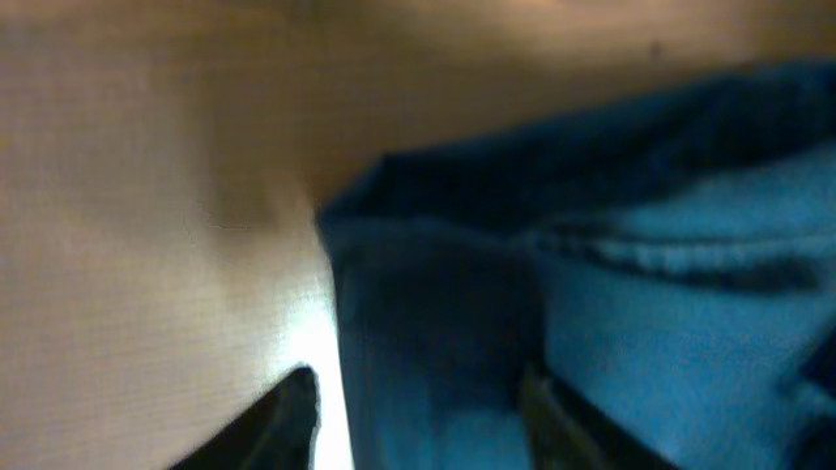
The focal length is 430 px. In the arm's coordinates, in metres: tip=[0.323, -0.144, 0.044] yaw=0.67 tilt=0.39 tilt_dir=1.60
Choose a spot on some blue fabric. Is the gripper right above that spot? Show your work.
Blue fabric: at (598, 242)
Spot straight below the gripper: (387, 323)
Offset right in the image ≈ 0.074 m
Offset up in the image ≈ 0.024 m
Image right, in the arm's axes = (cos(yaw), sin(yaw)) = (cos(0.67), sin(0.67)) = (0.784, 0.621)
Image up, in the arm's axes = (-sin(yaw), cos(yaw)) = (-0.621, 0.784)
Move = offset right × image right + offset up × image up = 0.074 × (0.784, 0.621) + 0.024 × (-0.621, 0.784) = (0.043, 0.065) m
Target = tip + move = (0.323, -0.144) + (0.043, 0.065) = (0.366, -0.079) m
Length of the move = √(0.043² + 0.065²) = 0.078 m
Lined up (within 0.02 m)? 0.078 ≥ 0.02, so no
